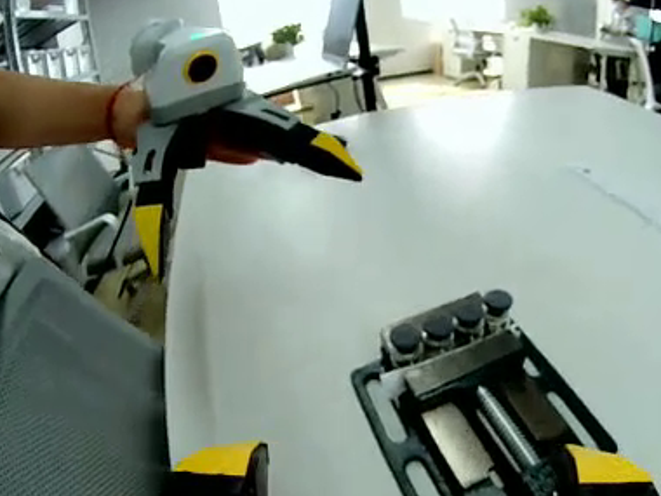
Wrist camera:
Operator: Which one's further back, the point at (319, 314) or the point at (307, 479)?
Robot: The point at (319, 314).
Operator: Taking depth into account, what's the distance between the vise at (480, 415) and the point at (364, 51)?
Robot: Roughly 958 millimeters.
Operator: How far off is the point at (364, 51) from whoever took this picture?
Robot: Roughly 907 millimeters.
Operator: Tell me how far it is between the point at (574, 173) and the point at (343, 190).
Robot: Roughly 351 millimeters.
